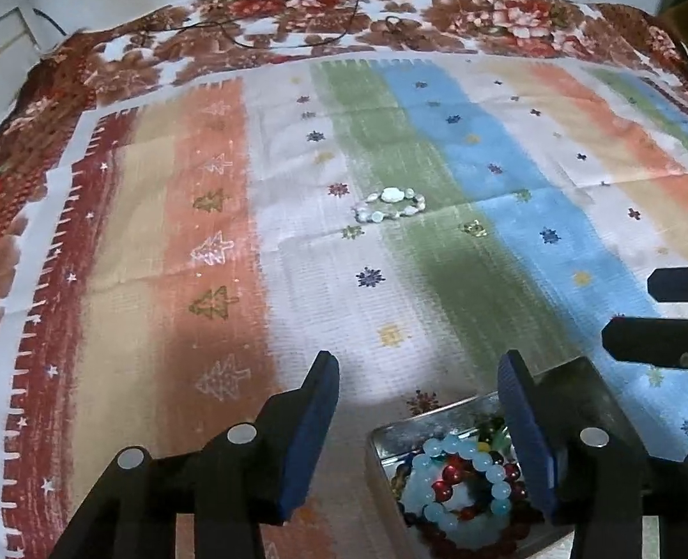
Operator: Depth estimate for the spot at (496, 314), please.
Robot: 302 mm
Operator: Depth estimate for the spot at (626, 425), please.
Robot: 174 mm
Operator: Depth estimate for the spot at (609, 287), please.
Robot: 309 mm
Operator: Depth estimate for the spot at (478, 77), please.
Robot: 596 mm
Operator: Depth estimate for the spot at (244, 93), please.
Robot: 552 mm
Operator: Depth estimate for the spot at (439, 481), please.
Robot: 207 mm
